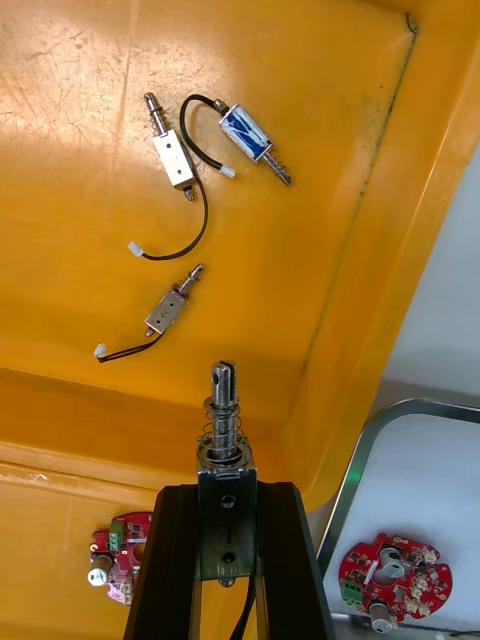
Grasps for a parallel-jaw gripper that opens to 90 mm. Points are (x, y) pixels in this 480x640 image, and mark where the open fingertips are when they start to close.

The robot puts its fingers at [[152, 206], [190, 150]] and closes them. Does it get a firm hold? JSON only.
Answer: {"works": false, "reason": "finger_hits_object"}

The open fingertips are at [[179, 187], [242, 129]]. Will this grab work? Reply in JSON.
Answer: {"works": true}

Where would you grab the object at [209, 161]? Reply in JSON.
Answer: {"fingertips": [[191, 176], [221, 137]]}

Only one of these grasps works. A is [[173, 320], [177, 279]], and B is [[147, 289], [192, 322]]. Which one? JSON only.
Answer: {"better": "B", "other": "too_narrow"}

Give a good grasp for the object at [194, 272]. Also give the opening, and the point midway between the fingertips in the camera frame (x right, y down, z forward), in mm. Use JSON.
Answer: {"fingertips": [[156, 277], [201, 312]], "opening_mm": 37, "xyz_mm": [-34, -10, 259]}

